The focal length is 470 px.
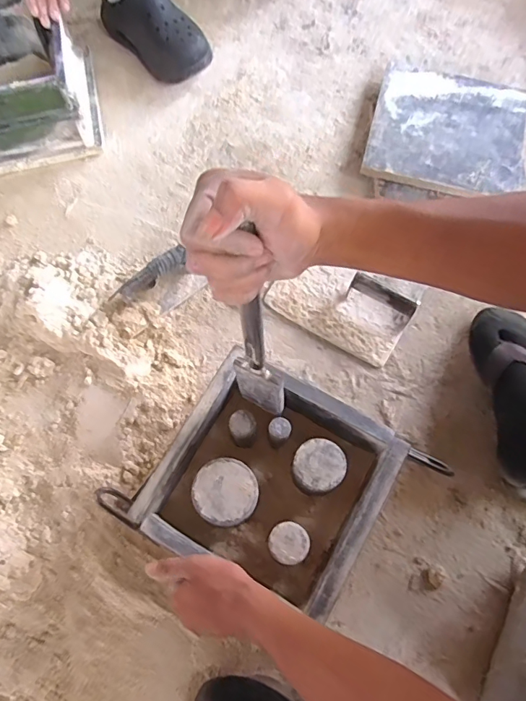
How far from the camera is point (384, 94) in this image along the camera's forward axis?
845mm

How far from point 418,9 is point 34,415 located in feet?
3.312

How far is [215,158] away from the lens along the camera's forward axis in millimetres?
817

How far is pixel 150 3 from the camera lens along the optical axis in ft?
2.639

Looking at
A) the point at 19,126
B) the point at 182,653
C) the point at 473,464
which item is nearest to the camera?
the point at 182,653

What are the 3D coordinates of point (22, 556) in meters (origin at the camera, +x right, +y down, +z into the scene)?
(-0.313, 0.267, 0.566)

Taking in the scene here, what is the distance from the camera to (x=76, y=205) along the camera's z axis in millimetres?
778

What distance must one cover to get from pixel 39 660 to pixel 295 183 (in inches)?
31.02

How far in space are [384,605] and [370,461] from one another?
0.186 m

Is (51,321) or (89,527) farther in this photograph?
(51,321)

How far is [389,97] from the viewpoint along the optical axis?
844mm

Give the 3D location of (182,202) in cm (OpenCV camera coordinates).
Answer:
(-13.6, -24.3, 79.2)

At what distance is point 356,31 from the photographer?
0.939 metres

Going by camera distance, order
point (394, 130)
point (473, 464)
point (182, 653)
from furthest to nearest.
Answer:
point (394, 130)
point (473, 464)
point (182, 653)

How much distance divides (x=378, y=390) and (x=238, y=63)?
64.7cm

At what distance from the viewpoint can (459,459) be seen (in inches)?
25.52

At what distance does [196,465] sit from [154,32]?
0.708 metres

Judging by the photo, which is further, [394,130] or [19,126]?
[394,130]

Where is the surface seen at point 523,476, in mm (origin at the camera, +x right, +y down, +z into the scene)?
(321, 158, 586)

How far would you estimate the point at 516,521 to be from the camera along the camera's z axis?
0.619 metres

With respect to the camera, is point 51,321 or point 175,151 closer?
point 51,321

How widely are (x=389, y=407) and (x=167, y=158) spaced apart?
1.821 ft

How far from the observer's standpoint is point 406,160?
0.796 meters
